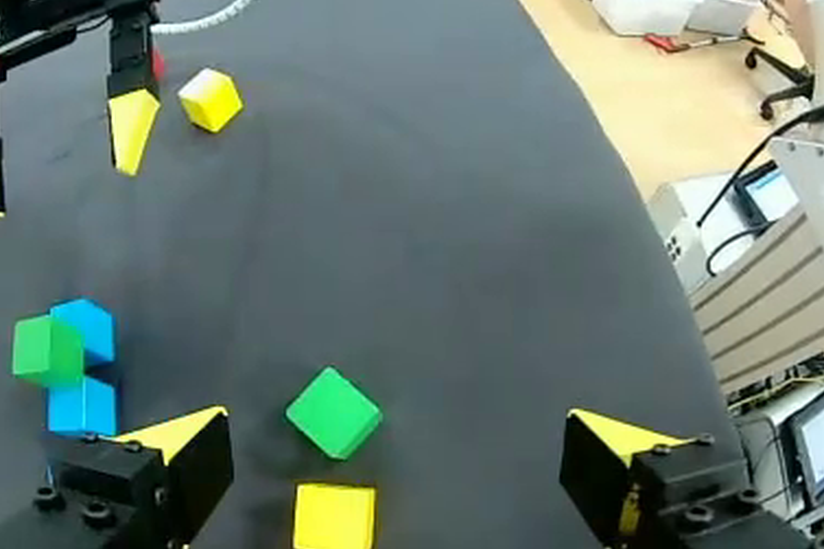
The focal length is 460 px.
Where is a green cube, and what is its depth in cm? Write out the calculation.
Position in the image: (333, 414)
Edges: (304, 387), (364, 442)
Apparent size = √((364 − 304)² + (442 − 387)²) = 81 px
Actual size ≈ 3.6 cm
Depth = focal length × actual size ÷ apparent size = 460 × 3.6 ÷ 81 = 20.4 cm
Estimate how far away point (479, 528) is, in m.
0.19
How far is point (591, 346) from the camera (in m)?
0.23
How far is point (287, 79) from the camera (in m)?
0.33
